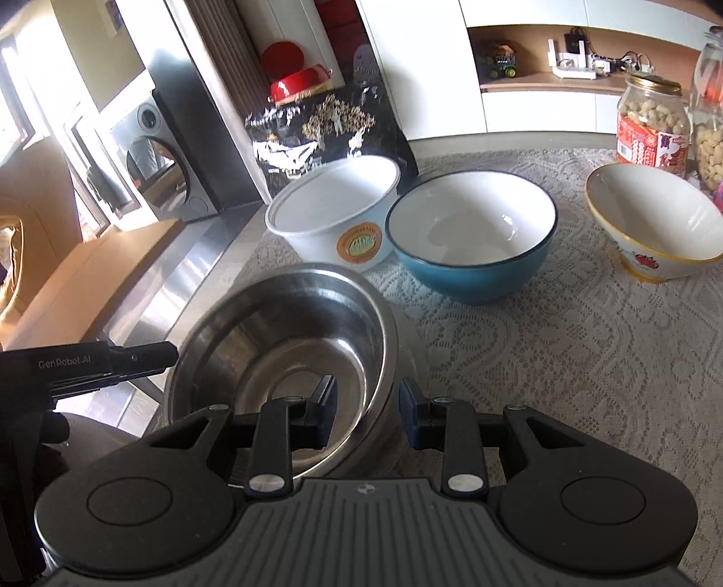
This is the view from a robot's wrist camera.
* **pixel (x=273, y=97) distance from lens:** 1188mm
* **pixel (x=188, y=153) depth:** 1444mm
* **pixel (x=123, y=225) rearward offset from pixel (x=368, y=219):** 1831mm
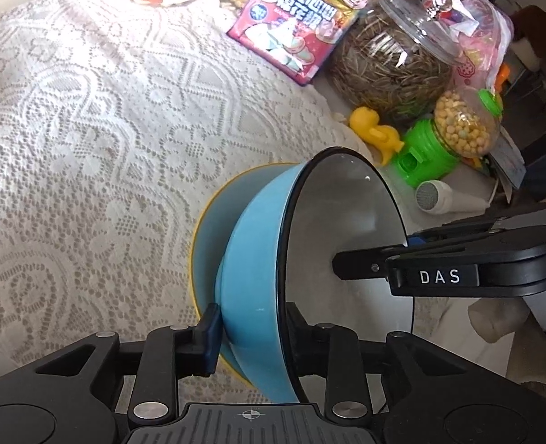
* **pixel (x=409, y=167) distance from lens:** 385mm
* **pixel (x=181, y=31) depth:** 342mm
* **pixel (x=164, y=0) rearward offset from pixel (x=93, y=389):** 282mm
